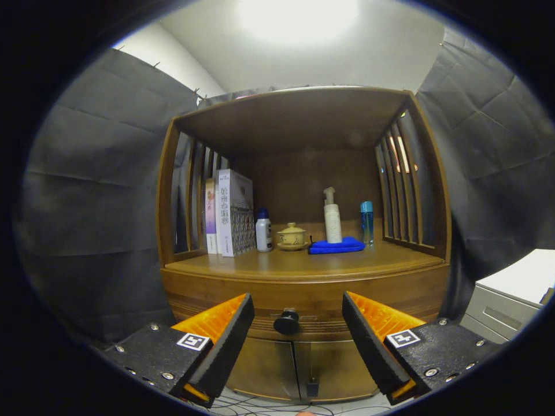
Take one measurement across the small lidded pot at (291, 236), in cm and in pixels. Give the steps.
Real size ≈ 8.9 cm
Edge pixels: (276, 236), (309, 236)
Size in the image = 309 - 276 = 33 px
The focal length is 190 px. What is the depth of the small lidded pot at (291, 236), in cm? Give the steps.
Distance = focal length * real size / size in the image = 190 * 8.9 / 33 = 51.2 cm
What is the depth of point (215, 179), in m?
0.49
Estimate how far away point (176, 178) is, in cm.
89.3
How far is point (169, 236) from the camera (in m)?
0.33
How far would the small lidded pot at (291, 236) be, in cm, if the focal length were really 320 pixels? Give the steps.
Distance = focal length * real size / size in the image = 320 * 8.9 / 33 = 86.3 cm
